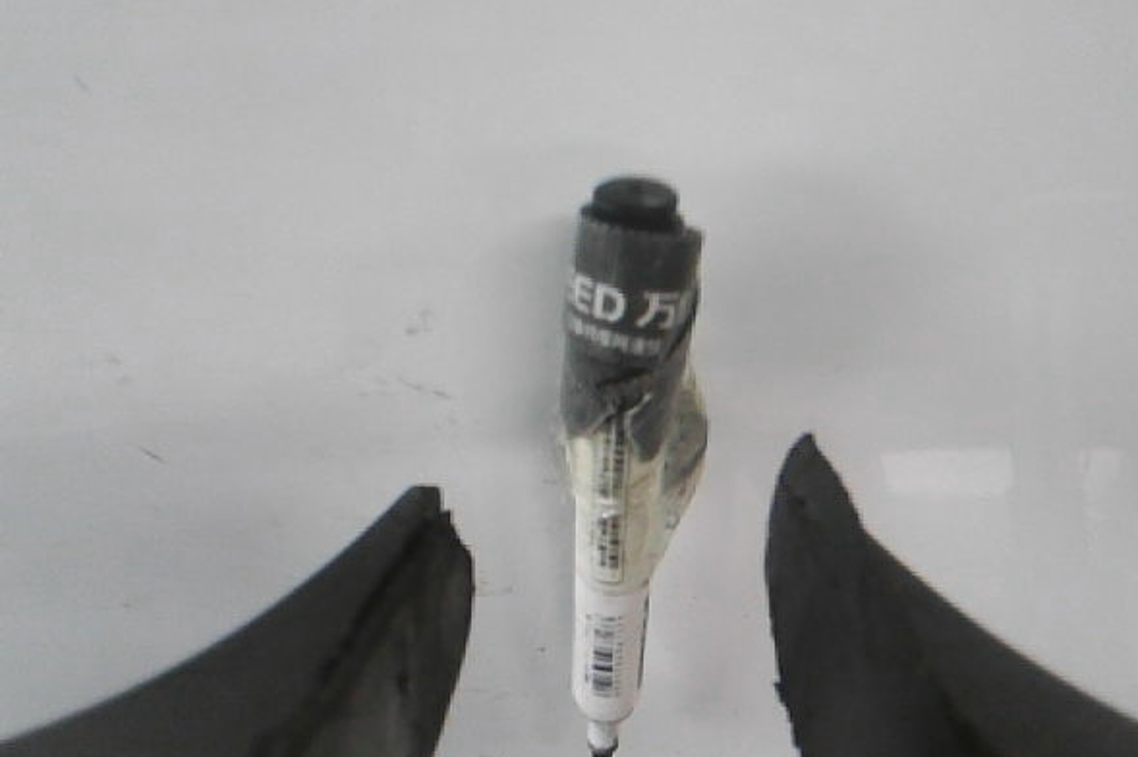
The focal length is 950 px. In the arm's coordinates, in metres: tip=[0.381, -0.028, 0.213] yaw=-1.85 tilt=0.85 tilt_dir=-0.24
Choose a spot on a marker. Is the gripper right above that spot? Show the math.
Marker: at (632, 410)
Where the gripper would land: (615, 707)
Offset right in the picture ≈ 0.001 m
Offset up in the picture ≈ 0.035 m
Picture right, in the arm's axes = (cos(yaw), sin(yaw)) = (cos(-1.85), sin(-1.85)) = (-0.276, -0.961)
Picture up, in the arm's axes = (-sin(yaw), cos(yaw)) = (0.961, -0.276)
Move = offset right · picture right + offset up · picture up = 0.001 · (-0.276, -0.961) + 0.035 · (0.961, -0.276) = (0.033, -0.011) m
Goal = tip + move = (0.381, -0.028) + (0.033, -0.011) = (0.414, -0.039) m
Length of the move = √(0.033² + (-0.011)²) = 0.035 m
Lined up (within 0.02 m)? 0.035 ≥ 0.02, so no
